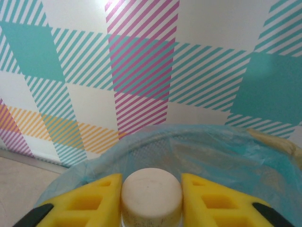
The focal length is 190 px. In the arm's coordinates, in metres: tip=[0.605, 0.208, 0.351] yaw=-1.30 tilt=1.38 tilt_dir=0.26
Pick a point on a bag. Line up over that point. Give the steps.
Bag: pixel (212, 141)
Going straight down, the gripper lands at: (151, 184)
Offset right in the picture ~ 0.062 m
Offset up in the picture ~ 0.074 m
Picture right, in the arm's axes = (cos(yaw), sin(yaw)) = (cos(-1.30), sin(-1.30)) = (0.267, -0.964)
Picture up, in the arm's axes = (-sin(yaw), cos(yaw)) = (0.964, 0.267)
Move = offset right * picture right + offset up * picture up = 0.062 * (0.267, -0.964) + 0.074 * (0.964, 0.267) = (0.088, -0.040) m
New position = tip + move = (0.605, 0.208) + (0.088, -0.040) = (0.693, 0.168) m
Length of the move = sqrt(0.088**2 + (-0.040)**2) = 0.097 m
Lined up to begin with (within 0.02 m)? 0.097 >= 0.02, so no
